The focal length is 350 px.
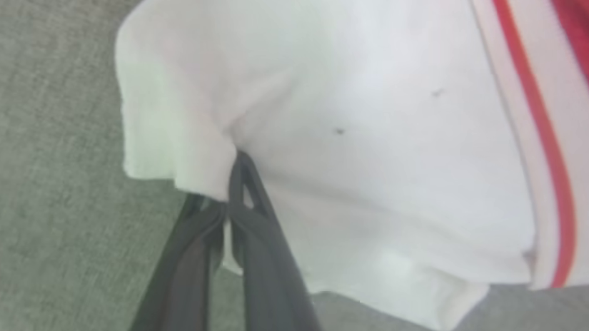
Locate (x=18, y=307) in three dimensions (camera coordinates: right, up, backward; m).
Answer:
(-0.085, -0.045, -0.098)

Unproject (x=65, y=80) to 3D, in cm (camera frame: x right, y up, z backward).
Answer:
(-5.9, 2.2, -8.0)

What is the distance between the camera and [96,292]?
0.099 metres

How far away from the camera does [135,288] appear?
3.93 inches

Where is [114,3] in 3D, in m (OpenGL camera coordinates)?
(-0.044, 0.039, -0.076)

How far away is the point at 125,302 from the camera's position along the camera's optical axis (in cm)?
10.1

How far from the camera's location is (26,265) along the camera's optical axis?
0.309ft

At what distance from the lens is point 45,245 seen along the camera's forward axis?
0.304ft

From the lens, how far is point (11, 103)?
0.080 m

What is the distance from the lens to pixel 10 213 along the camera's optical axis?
0.089 meters

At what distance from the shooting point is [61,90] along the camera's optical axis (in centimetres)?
8.1

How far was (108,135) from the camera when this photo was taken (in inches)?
3.37

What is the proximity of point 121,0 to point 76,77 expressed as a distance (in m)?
0.023
